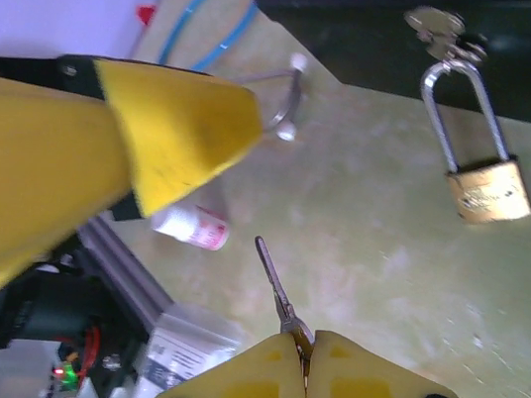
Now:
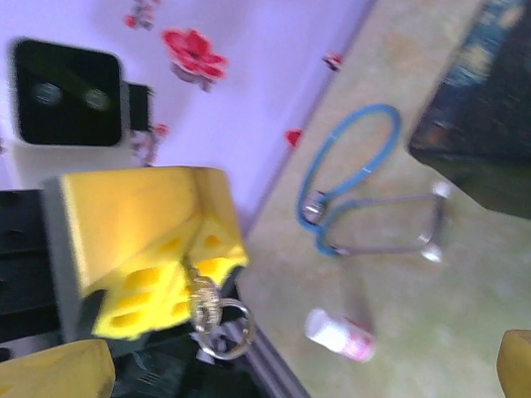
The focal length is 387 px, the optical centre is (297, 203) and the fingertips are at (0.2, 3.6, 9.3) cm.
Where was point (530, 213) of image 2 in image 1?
[382, 82]
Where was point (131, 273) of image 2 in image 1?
out of view
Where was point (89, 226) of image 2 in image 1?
out of view
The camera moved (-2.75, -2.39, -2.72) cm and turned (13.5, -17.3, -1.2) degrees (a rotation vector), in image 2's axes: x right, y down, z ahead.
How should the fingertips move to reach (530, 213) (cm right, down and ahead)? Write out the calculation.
Same point in image 1: (382, 82)
Lens distortion: small
With the camera's turn undone = (382, 82) rotated by (-13.5, 17.3, 1.2) degrees = (512, 172)
Parallax in y = 172 - 213 = -41 px
Pixels from centre = 172 - 203 = -31 px
Depth = (focal length · move down - pixels from centre · move ahead) / parallax = (387 · (-2.39) - (-31) · (-2.72)) / (-41) = (-924.93 - 84.32) / (-41) = -1009.25 / (-41) = 24.6 cm
Right of the camera ≈ 15.0 cm
Down from the camera ≈ 0.6 cm
From the fingertips = (right, down, depth) - fingertips = (15.0, 0.6, 24.6) - (0.2, 3.6, 9.3) = (14.8, -3.0, 15.3) cm
Is that point where the fingertips would close? no
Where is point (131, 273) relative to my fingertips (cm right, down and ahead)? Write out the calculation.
Same point in image 1: out of view, so can't triangulate
Depth by eye ≈ 10.0 cm
Right of the camera = (x - centre x) · depth / focal length = (131 - 297) · 10.0 / 387 = -4.3 cm
Down from the camera = (y - centre y) · depth / focal length = (273 - 203) · 10.0 / 387 = 1.8 cm
From the fingertips = (right, down, depth) - fingertips = (-4.3, 1.8, 10.0) - (0.2, 3.6, 9.3) = (-4.5, -1.8, 0.7) cm
Is that point where the fingertips would close? maybe
